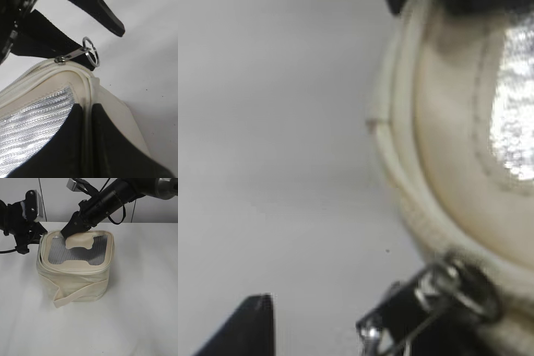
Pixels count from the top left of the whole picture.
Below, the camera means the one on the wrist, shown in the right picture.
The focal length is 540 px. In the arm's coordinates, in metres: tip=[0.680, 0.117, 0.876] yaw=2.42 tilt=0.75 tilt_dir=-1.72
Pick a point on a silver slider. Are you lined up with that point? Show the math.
Silver slider: pixel (452, 285)
Where the gripper would land if it went straight down: (463, 335)
Offset right in the picture: about 0.033 m, after correcting for the viewing angle (in raw pixels, the point is left of the landing spot)
Offset up in the picture: about 0.011 m
Picture right, in the arm's axes = (cos(yaw), sin(yaw)) = (cos(2.42), sin(2.42)) = (-0.751, 0.661)
Picture up, in the arm's axes = (-sin(yaw), cos(yaw)) = (-0.661, -0.751)
Move = offset right * picture right + offset up * picture up = 0.033 * (-0.751, 0.661) + 0.011 * (-0.661, -0.751) = (-0.032, 0.014) m
Goal = tip + move = (0.680, 0.117) + (-0.032, 0.014) = (0.648, 0.131) m
Length of the move = sqrt((-0.032)^2 + 0.014^2) = 0.035 m
Lined up (within 0.02 m)? 0.035 >= 0.02, so no
